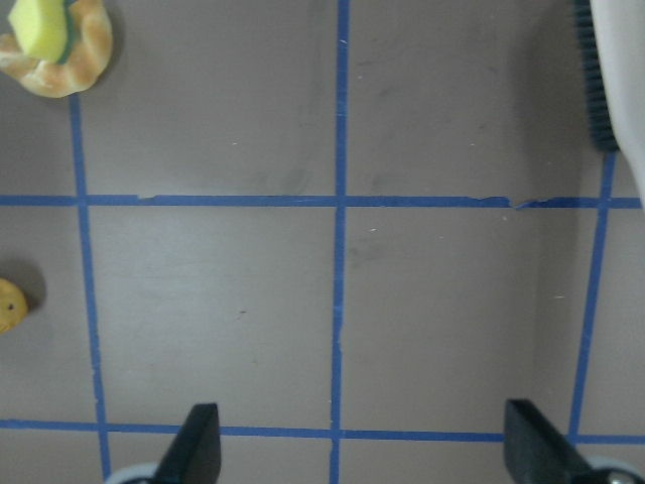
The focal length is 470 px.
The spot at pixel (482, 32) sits 40 centimetres from the camera.
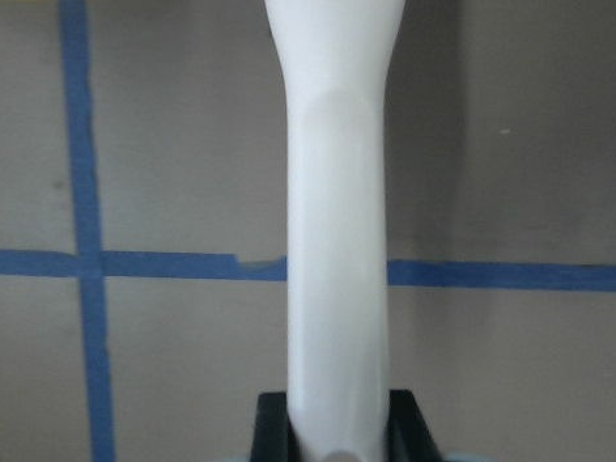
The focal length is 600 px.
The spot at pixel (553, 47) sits 20 centimetres from the camera.
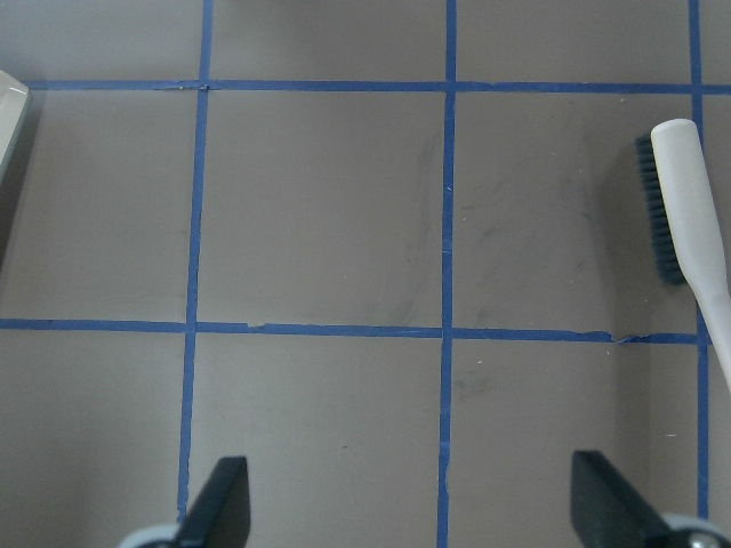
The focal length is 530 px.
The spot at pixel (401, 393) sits 50 centimetres from the camera.
